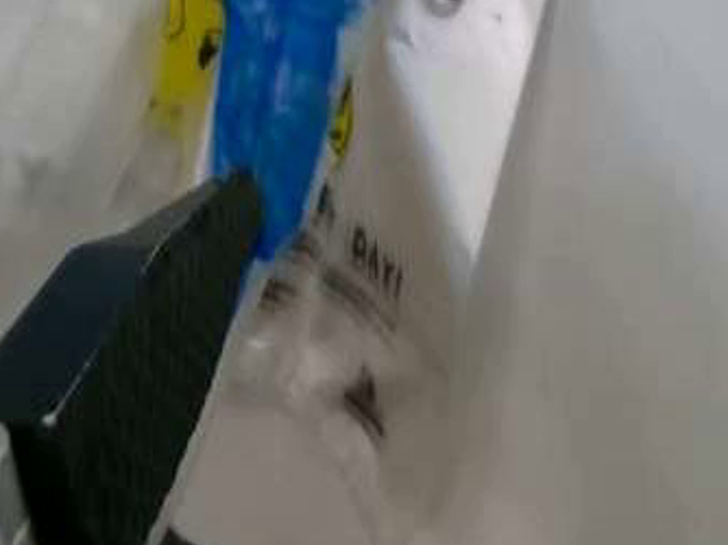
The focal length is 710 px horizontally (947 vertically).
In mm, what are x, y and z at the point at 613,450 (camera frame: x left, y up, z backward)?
(-163, -87, -451)

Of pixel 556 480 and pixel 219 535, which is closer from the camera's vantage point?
pixel 556 480

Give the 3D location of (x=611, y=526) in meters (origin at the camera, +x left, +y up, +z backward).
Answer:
(-0.166, -0.128, -0.468)

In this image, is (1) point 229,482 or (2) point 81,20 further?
(1) point 229,482

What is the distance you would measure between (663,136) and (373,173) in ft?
0.549

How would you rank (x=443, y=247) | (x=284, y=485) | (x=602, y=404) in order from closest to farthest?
(x=443, y=247) < (x=602, y=404) < (x=284, y=485)

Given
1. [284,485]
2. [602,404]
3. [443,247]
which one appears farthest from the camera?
[284,485]

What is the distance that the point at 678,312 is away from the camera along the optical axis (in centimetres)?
40.9

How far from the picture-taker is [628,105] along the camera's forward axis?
1.268 feet

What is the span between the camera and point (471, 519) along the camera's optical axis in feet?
1.666

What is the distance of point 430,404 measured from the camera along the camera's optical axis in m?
0.383

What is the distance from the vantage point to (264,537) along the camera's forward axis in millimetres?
579

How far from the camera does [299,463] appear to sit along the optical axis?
0.546 meters

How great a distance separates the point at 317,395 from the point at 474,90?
199 mm

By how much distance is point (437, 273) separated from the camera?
1.192 feet

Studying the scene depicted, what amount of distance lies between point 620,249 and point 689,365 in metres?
0.070

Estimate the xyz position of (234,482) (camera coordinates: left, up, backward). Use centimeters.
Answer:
(9.6, -11.9, -57.5)

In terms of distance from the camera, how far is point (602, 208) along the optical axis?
0.409 m

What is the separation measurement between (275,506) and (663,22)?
0.385 metres

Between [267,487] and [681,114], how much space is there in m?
0.364

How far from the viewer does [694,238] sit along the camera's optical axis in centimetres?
39.3

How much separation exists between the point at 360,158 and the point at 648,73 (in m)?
0.169
